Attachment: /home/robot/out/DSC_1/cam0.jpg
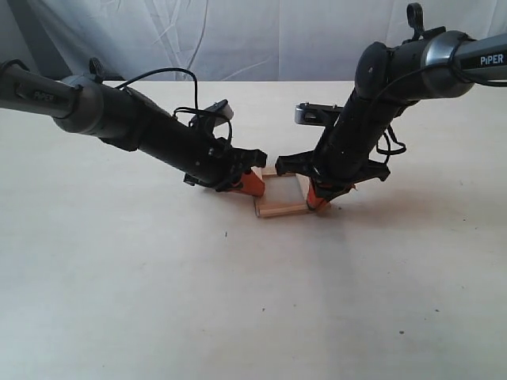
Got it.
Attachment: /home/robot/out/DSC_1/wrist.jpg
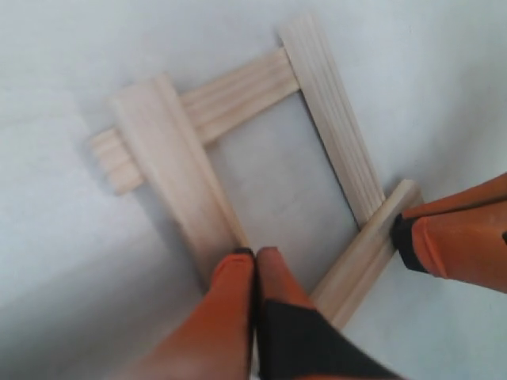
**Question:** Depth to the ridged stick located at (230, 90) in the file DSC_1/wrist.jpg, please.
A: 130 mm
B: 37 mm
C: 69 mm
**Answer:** A: 130 mm

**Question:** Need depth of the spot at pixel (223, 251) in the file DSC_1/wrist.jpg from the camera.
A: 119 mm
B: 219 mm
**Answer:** A: 119 mm

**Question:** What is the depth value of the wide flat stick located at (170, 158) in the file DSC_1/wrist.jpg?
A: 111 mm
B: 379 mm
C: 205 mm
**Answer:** A: 111 mm

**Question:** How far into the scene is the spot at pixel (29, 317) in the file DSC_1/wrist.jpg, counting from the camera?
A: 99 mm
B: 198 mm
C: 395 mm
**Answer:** A: 99 mm

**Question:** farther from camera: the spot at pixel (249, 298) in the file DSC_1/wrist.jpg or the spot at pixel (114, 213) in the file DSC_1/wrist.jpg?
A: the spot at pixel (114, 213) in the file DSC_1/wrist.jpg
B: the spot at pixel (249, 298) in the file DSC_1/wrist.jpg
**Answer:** A: the spot at pixel (114, 213) in the file DSC_1/wrist.jpg

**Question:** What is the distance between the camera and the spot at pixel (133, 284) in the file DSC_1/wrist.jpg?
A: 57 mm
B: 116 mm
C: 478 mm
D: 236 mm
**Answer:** B: 116 mm

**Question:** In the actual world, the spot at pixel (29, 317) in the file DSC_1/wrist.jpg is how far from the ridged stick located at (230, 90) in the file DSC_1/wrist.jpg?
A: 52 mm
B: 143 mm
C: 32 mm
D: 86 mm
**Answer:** D: 86 mm

